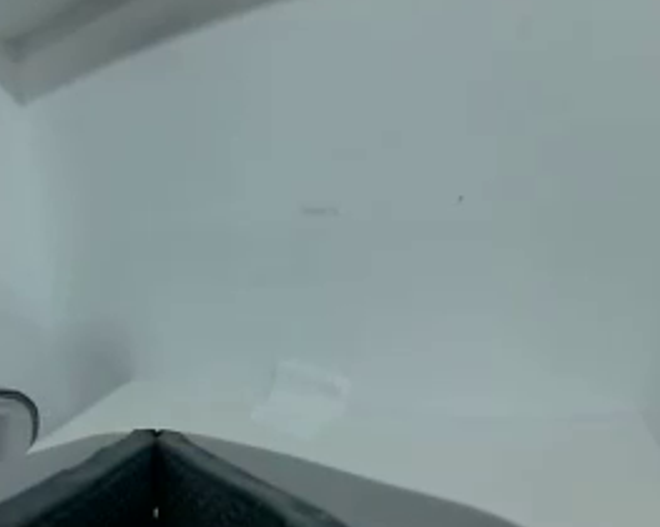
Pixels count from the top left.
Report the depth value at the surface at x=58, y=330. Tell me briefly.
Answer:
638 millimeters.
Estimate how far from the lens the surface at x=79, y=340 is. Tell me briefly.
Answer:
Depth: 631 millimeters.
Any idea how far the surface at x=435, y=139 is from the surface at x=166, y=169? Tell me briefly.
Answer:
They're about 374 millimeters apart.
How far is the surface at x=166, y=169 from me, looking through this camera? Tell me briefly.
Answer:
The surface at x=166, y=169 sits about 527 millimeters away.
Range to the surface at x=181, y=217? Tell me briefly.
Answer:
540 millimeters from the camera.
